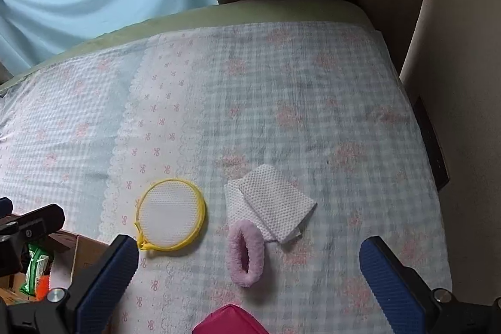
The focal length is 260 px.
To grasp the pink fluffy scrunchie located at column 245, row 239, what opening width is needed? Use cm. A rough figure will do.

4

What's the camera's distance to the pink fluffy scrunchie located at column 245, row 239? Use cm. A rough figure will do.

29

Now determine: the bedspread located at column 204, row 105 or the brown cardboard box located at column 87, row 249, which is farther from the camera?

bedspread

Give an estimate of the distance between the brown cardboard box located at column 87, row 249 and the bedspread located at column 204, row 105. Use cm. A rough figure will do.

30

